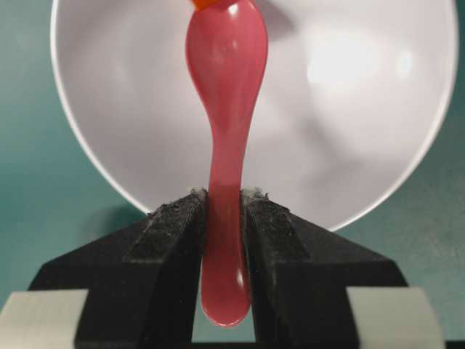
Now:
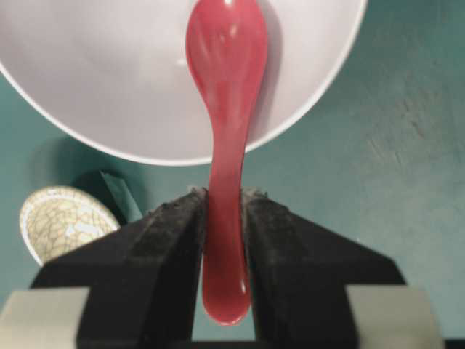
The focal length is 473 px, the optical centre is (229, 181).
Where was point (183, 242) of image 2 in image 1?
on the gripper
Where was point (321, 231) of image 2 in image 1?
on the gripper
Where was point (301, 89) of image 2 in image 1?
[369, 187]
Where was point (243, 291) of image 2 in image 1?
moved
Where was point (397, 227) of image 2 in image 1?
[453, 326]
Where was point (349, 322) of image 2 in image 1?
on the gripper
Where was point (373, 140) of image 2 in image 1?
[431, 235]
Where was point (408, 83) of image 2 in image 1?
out of view
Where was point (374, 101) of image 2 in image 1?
[435, 196]
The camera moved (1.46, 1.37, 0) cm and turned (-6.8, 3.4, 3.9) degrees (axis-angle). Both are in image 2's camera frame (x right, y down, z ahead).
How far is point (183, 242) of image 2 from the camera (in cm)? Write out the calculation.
In image 1: it moves with the camera, so can't triangulate
Estimated depth ≈ 10.6 cm
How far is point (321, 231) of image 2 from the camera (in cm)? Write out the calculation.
In image 1: it moves with the camera, so can't triangulate
Estimated depth ≈ 10.6 cm
